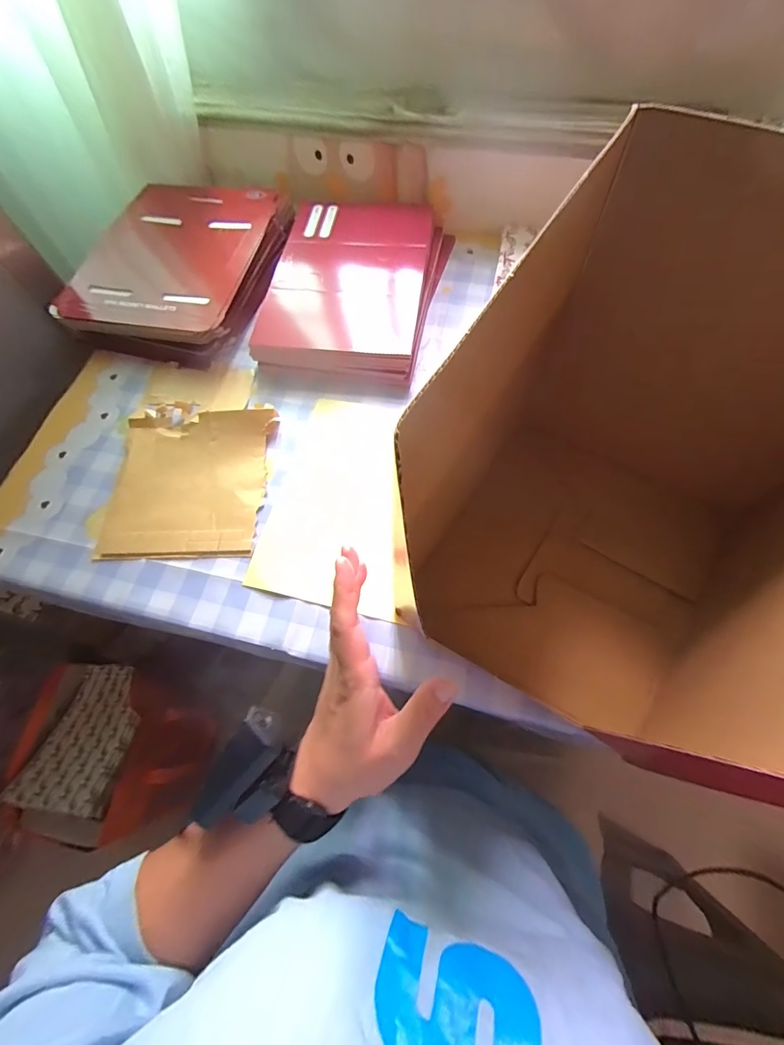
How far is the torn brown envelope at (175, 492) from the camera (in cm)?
40.5
